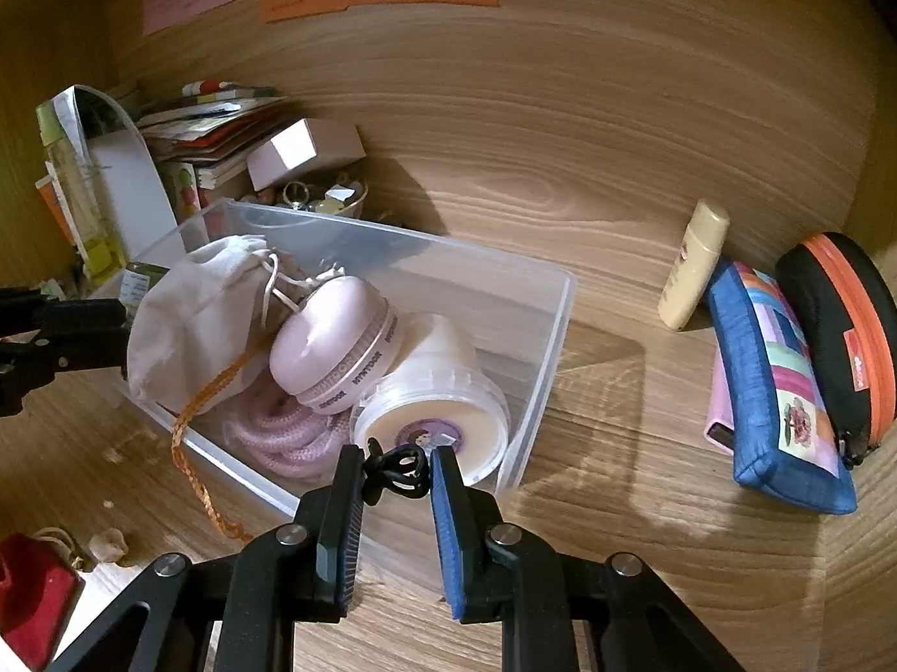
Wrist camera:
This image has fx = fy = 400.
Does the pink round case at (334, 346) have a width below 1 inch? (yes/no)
no
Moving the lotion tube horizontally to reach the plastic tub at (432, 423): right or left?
left
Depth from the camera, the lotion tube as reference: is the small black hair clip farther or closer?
closer
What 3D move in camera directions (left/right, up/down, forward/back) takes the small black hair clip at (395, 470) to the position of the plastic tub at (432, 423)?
right: 0.6 inches, up: 0.3 inches and forward: 1.6 inches
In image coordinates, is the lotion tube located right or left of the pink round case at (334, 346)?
right
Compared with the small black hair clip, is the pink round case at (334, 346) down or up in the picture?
up
